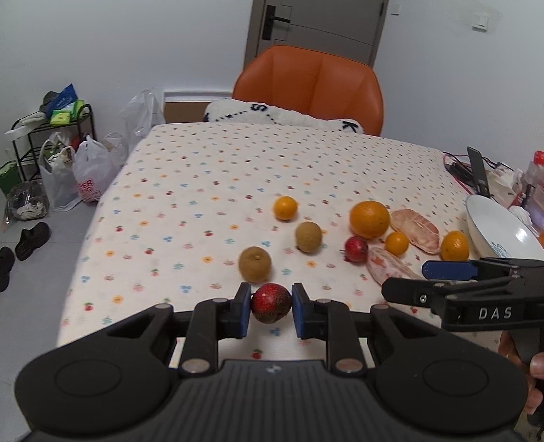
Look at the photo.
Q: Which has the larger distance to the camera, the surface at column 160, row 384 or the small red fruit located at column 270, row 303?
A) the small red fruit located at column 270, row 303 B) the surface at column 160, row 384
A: A)
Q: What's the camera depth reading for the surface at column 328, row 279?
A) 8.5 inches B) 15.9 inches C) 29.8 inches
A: A)
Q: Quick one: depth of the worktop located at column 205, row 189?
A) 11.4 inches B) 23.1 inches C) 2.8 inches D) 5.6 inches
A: A)
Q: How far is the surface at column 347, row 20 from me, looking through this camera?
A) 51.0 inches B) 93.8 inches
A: A)
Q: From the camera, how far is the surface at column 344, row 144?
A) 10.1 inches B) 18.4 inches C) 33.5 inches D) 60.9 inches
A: B)
